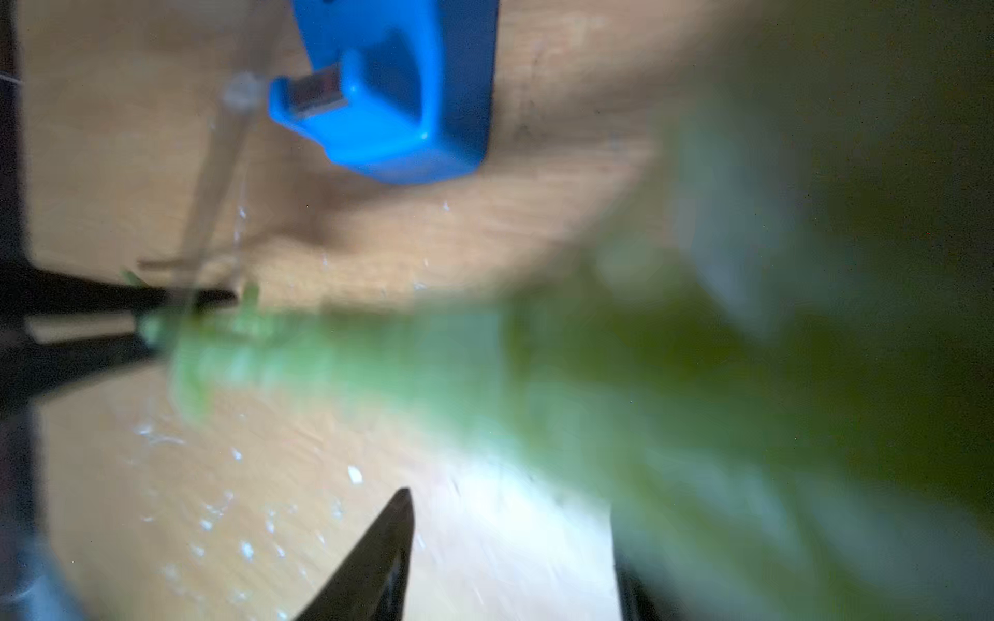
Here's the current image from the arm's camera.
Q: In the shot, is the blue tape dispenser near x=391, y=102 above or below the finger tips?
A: above
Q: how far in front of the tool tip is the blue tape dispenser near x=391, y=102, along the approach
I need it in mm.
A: 38 mm
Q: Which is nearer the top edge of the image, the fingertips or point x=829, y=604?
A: the fingertips
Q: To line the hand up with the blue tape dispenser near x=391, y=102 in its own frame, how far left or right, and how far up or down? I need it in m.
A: 0.029 m to the left, 0.092 m up
